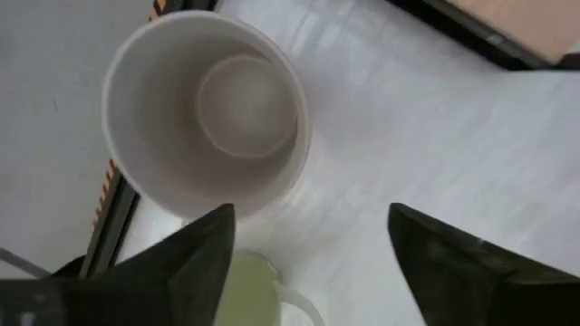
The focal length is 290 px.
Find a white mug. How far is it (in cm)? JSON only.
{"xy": [206, 122], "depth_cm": 22.6}
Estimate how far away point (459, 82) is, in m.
0.20
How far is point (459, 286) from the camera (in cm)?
7.2
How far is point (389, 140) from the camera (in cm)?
22.0
